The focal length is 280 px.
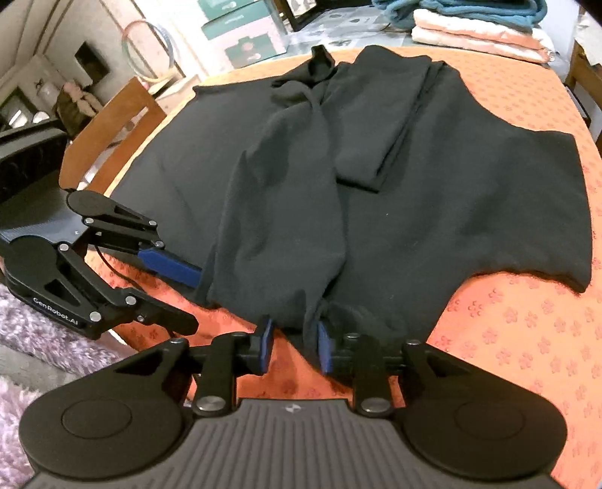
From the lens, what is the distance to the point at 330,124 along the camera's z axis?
28.3 centimetres

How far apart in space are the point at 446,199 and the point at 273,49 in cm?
56.8

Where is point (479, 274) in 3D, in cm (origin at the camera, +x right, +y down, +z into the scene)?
(13.2, 1.2, 16.9)

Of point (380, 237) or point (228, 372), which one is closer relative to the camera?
point (228, 372)

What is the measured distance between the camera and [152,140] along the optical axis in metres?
0.486

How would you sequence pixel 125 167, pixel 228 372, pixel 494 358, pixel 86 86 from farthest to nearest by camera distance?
pixel 86 86 > pixel 125 167 > pixel 494 358 > pixel 228 372

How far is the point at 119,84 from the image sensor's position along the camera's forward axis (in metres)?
2.683

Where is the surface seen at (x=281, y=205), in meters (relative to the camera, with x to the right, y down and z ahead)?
(-0.012, -0.045, 0.240)

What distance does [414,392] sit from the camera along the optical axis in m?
0.065

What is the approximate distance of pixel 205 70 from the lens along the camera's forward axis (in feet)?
7.545

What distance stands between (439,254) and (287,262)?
0.108m

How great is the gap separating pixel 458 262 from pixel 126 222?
251mm

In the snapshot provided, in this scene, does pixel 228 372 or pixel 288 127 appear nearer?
pixel 228 372

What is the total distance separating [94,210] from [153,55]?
329.7 cm

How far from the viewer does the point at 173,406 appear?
2.02 inches

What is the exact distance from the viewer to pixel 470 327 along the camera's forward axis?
0.157m

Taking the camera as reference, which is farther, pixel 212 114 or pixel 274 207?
pixel 212 114

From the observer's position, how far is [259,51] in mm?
524

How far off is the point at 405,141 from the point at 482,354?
0.650ft

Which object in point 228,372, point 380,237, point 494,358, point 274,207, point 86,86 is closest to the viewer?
point 228,372

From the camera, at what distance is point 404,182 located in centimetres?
22.3

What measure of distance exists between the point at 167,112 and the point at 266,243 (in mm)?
3077

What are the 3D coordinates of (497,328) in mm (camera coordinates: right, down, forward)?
(136, 47, 148)
